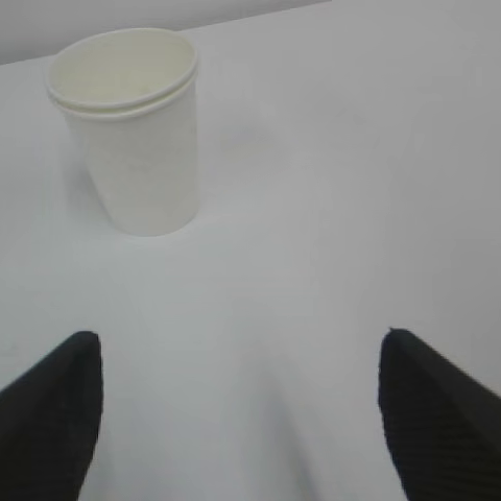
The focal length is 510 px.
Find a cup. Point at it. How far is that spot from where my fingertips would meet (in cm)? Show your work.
Where the fingertips would meet: pixel (243, 385), depth ≈ 12.0 cm
Cup: pixel (133, 130), depth ≈ 22.6 cm
Forward = object depth - fingertip depth = 22.6 - 12.0 = 10.6 cm
Right of the fingertips ≈ -4.6 cm
Down from the fingertips ≈ -8.0 cm
Straight-line distance = sqrt(forward^2 + right^2 + down^2) = sqrt(10.6^2 + (-4.6)^2 + (-8.0)^2) = 14.1 cm
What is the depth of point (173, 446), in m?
0.197
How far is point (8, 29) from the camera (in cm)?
44.8
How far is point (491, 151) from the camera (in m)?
0.312
